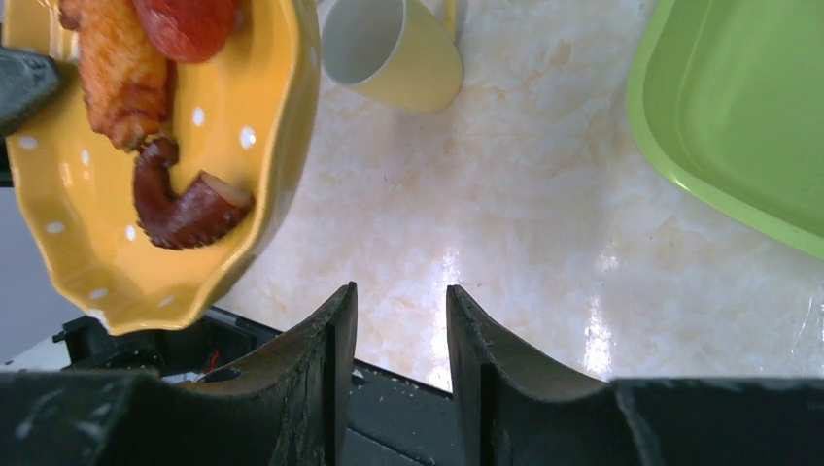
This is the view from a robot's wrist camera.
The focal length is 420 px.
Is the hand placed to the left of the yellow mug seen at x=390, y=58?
no
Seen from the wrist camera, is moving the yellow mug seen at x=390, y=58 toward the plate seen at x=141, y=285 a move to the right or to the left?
left
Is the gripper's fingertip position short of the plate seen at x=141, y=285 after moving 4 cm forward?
no
